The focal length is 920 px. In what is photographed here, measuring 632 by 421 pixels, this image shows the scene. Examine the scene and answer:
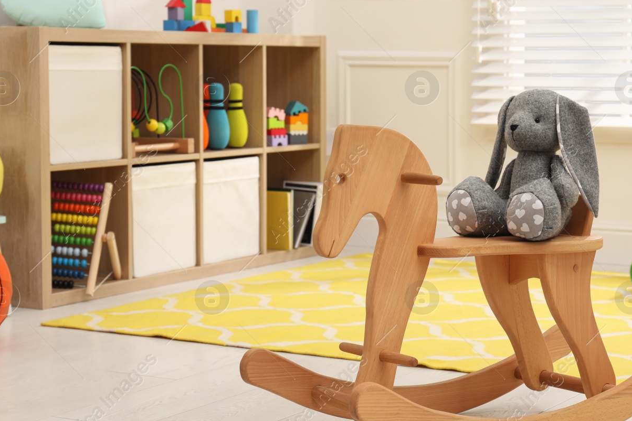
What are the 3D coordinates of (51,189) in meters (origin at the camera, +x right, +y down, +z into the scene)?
(-0.89, -0.07, 3.09)

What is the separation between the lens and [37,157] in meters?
2.79

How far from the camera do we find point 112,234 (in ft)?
9.80

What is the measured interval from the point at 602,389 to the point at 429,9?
2479 mm

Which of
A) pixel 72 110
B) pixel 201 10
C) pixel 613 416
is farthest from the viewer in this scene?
pixel 201 10

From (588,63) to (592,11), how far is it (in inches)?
8.0

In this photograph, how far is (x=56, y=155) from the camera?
9.39 ft

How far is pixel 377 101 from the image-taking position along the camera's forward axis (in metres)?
4.10

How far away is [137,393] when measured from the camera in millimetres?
2016

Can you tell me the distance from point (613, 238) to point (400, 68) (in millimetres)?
1157

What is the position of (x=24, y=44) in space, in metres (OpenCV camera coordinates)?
(-0.88, -0.50, 2.78)

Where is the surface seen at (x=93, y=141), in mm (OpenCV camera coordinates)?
(-721, -225, 2996)

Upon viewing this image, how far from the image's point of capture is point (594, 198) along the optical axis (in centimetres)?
173

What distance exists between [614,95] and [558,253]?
2.08 meters

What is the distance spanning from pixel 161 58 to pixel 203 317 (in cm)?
117

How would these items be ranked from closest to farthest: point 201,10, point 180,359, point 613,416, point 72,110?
point 613,416
point 180,359
point 72,110
point 201,10

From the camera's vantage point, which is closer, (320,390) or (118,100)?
(320,390)

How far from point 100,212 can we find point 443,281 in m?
1.22

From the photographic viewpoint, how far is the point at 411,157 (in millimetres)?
1632

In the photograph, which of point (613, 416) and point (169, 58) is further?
point (169, 58)

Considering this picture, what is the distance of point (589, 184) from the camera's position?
1.73 metres

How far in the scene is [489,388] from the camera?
1.89 metres
